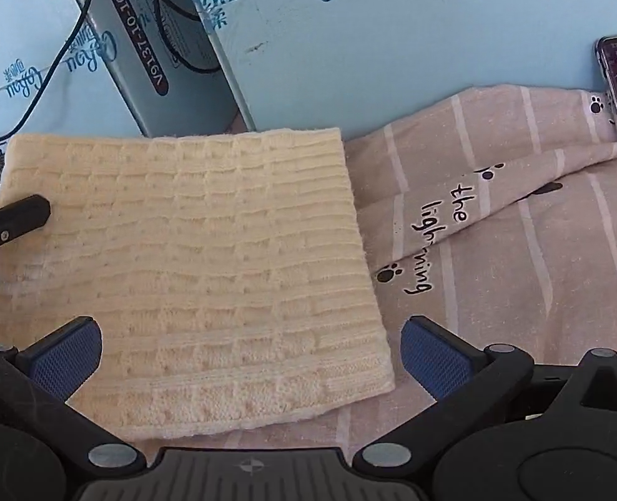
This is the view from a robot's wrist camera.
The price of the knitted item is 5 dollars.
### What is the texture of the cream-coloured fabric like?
It has a chunky knitted texture with raised ridges and bumps.

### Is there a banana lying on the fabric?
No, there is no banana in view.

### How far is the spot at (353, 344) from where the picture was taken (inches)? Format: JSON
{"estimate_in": 8}

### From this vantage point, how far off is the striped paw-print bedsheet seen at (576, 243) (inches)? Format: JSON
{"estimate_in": 8}

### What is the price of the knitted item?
5 dollars

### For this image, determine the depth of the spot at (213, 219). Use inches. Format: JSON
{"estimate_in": 10}

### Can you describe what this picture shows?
A cream knitted item lies on a striped sheet with paw prints and lettering, with light blue boxes behind it and black gripper jaws in front.

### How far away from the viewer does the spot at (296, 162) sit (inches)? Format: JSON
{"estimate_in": 11}

